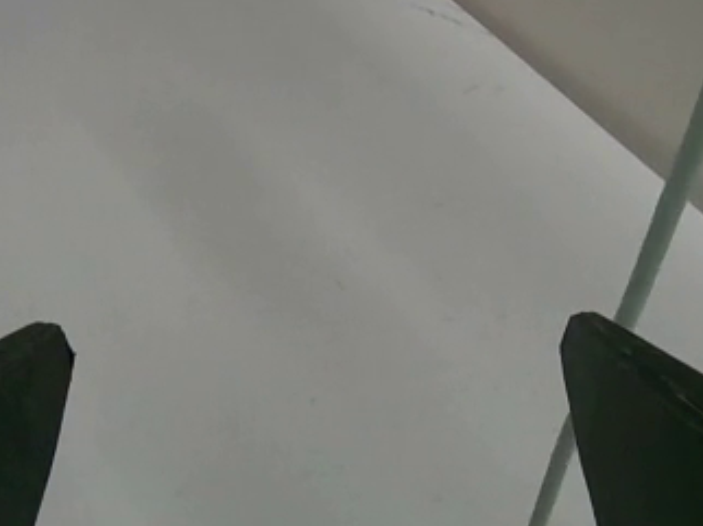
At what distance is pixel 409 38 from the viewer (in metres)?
0.69

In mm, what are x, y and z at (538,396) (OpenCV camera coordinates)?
(104, 74, 487)

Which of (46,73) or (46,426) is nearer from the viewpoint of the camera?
(46,426)

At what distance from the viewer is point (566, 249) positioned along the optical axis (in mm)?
566

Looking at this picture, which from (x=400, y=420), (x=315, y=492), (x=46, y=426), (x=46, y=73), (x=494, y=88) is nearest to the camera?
(x=46, y=426)

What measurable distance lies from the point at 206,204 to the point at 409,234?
12.8 centimetres

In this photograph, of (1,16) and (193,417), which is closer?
(193,417)

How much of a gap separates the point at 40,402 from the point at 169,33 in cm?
53.7

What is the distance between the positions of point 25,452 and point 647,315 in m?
0.48

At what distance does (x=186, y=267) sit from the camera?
1.628 ft

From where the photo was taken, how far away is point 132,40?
61.6cm

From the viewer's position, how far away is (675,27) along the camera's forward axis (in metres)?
0.59

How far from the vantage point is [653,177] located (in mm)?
633

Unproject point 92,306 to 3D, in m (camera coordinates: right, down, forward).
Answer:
(-0.140, 0.023, 0.466)

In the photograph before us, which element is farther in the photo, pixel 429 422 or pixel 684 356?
pixel 684 356

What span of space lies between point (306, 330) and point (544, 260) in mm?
170

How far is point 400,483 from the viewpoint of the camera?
43.6 centimetres

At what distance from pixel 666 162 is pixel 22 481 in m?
0.59

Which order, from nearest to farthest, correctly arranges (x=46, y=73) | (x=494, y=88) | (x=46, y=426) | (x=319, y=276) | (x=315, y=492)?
1. (x=46, y=426)
2. (x=315, y=492)
3. (x=319, y=276)
4. (x=46, y=73)
5. (x=494, y=88)

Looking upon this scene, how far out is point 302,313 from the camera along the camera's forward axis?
1.614 ft

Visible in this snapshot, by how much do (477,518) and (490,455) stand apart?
0.04 meters

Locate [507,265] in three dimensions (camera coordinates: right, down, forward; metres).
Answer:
(0.098, 0.001, 0.546)

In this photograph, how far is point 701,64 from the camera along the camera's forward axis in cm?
59.0
